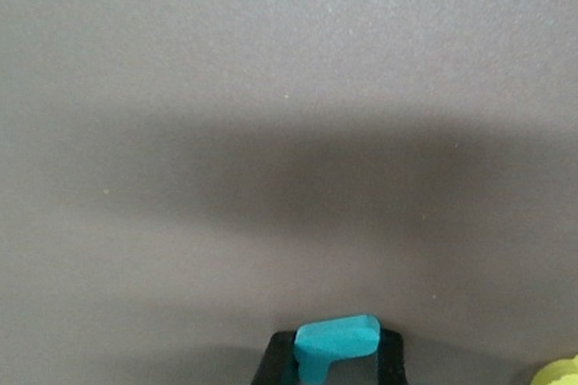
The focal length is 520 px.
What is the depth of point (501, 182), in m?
0.144
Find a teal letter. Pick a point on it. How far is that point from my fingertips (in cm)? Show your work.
Where the fingertips would meet: at (334, 363), depth ≈ 16.4 cm
Teal letter: at (336, 341), depth ≈ 14.9 cm
Ahead = object depth - fingertip depth = 14.9 - 16.4 = -1.5 cm
Right of the fingertips ≈ 0.2 cm
Down from the fingertips ≈ -1.2 cm
Straight-line distance = √(ahead² + right² + down²) = √((-1.5)² + 0.2² + (-1.2)²) = 1.9 cm
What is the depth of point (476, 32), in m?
0.135
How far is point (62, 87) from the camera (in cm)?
13.8
